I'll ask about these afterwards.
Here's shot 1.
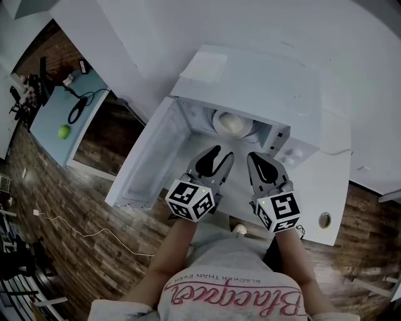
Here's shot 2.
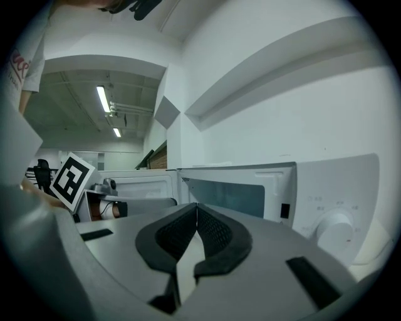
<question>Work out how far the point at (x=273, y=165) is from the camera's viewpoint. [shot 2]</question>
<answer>11.3 cm</answer>
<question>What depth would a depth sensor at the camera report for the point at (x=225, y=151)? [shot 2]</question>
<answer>61.0 cm</answer>
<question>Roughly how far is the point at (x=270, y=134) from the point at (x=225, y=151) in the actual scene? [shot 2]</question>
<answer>28.7 cm</answer>
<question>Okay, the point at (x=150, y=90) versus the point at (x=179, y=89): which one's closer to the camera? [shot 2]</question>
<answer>the point at (x=179, y=89)</answer>
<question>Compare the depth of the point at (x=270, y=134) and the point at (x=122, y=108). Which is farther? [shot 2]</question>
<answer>the point at (x=122, y=108)</answer>
